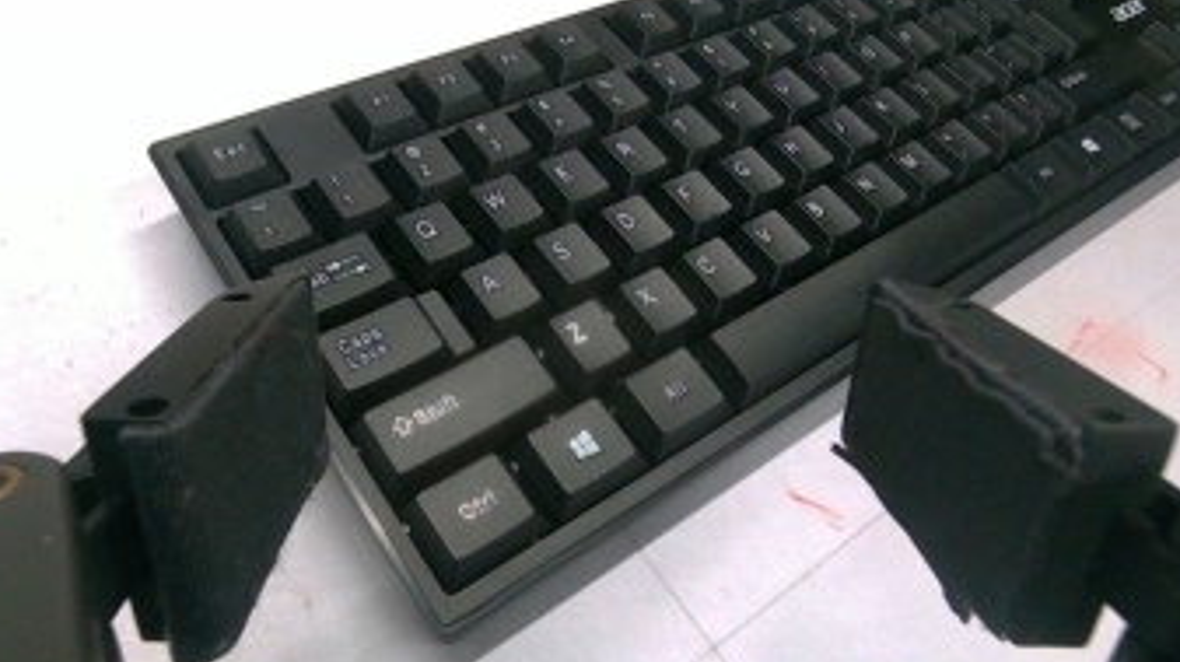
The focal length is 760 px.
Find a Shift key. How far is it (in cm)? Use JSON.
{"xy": [470, 408], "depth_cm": 14.5}
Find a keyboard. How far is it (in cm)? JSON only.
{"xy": [593, 211], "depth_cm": 17.9}
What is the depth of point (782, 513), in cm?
16.5
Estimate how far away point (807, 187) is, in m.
0.195
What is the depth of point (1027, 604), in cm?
7.8
